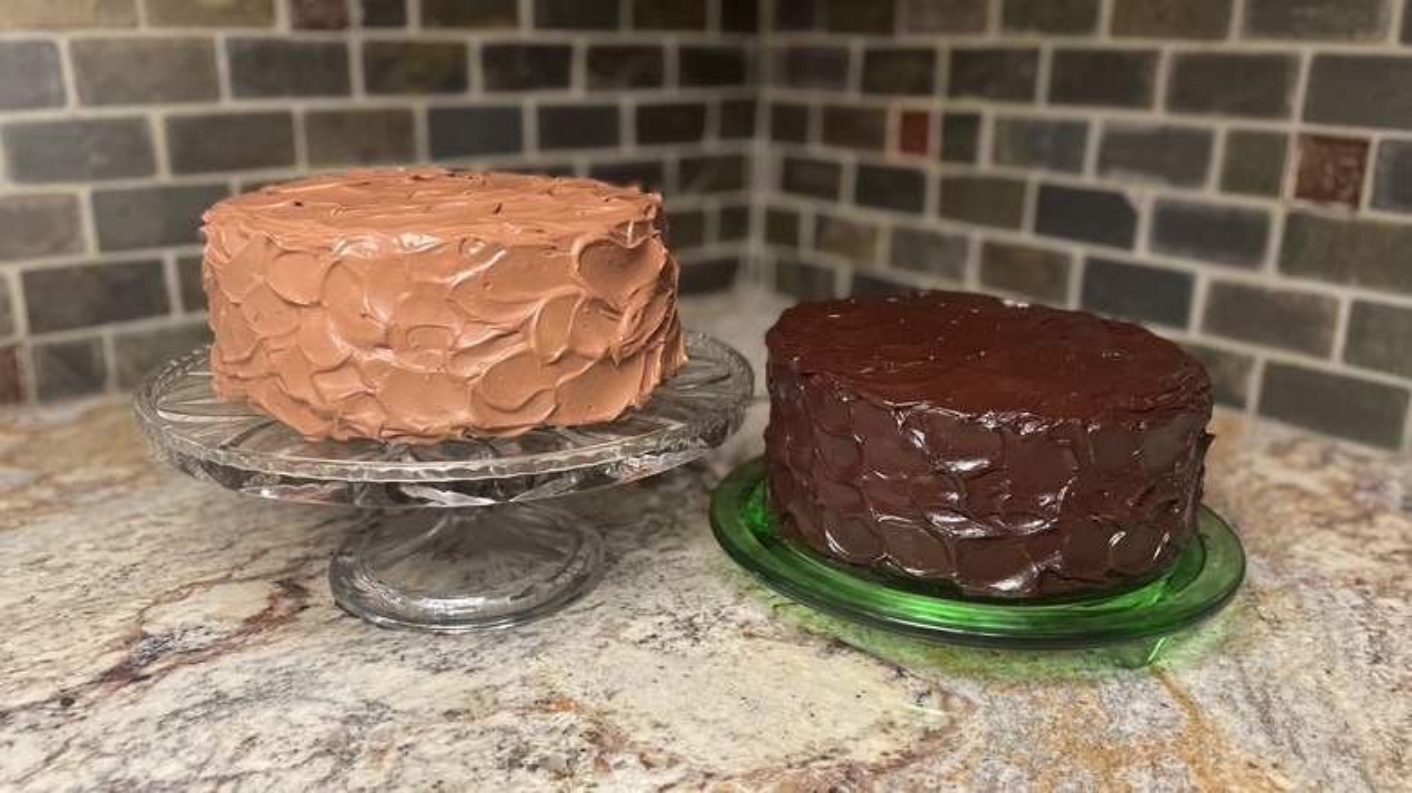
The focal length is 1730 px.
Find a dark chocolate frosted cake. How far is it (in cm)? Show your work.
Pixel: (983, 440)
Edge pixels: (770, 415), (1201, 469)
Span in the image = sqrt((1201 - 770)^2 + (469 - 415)^2) = 434 px
Physical span ≈ 21.4 cm
Depth = focal length * physical span / span in the image = 1730 * 21.4 / 434 = 85.3 cm
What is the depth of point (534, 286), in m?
0.844
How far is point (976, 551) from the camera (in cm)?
84.1
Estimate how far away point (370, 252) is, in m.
0.828
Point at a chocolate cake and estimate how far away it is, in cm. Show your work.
Pixel: (438, 303)
Edge pixels: (210, 303), (674, 303)
Span in the image = 674 - 210 = 464 px
Physical span ≈ 22.8 cm
Depth = focal length * physical span / span in the image = 1730 * 22.8 / 464 = 85.0 cm
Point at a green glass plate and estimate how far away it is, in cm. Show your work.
Pixel: (976, 614)
Edge pixels: (719, 542), (1226, 603)
Span in the image = sqrt((1226 - 719)^2 + (603 - 542)^2) = 511 px
Physical span ≈ 25.2 cm
Depth = focal length * physical span / span in the image = 1730 * 25.2 / 511 = 85.3 cm
